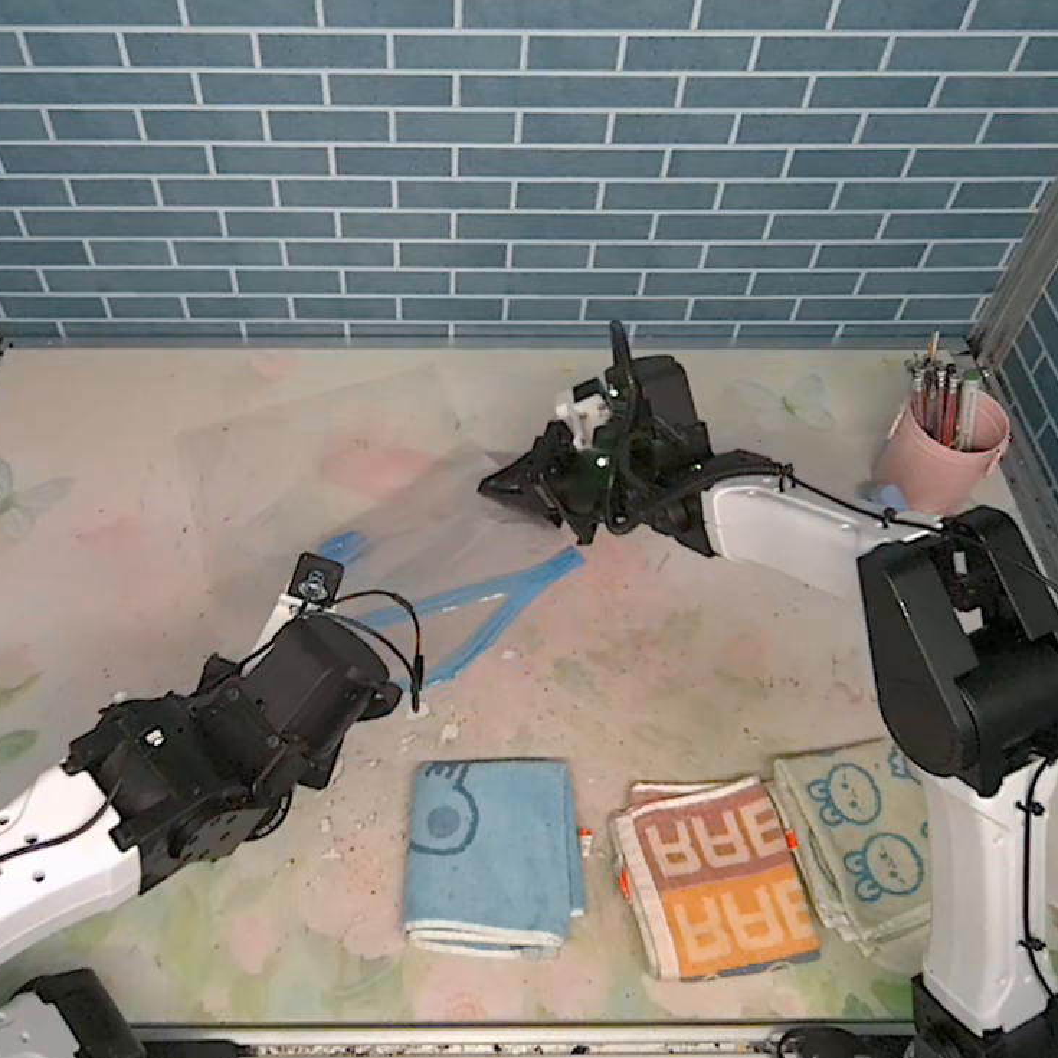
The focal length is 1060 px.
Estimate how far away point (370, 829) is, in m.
0.879
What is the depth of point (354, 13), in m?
0.959
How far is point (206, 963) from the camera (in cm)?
81.4
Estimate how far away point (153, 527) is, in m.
1.076
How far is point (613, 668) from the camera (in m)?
0.977
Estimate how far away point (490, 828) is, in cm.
85.7
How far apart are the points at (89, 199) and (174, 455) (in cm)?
28.4
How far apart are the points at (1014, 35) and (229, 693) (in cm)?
92.3
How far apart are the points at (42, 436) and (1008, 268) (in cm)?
108.9
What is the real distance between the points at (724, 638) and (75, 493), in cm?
66.8
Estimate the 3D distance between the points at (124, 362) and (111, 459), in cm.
16.6
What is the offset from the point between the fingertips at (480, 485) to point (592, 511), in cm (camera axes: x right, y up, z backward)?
9.2, -1.8, 8.8
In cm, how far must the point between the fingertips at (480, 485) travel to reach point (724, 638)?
27.4
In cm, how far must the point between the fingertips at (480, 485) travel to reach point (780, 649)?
32.7
